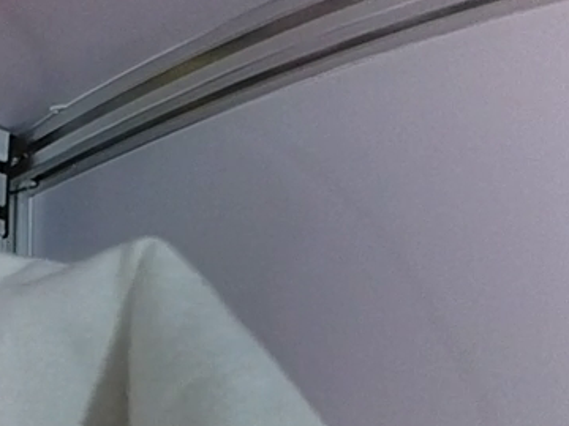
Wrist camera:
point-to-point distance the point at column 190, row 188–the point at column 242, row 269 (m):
0.06
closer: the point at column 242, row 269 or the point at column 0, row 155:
point at column 242, row 269
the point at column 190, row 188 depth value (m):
0.29
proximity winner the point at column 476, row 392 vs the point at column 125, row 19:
point at column 476, row 392
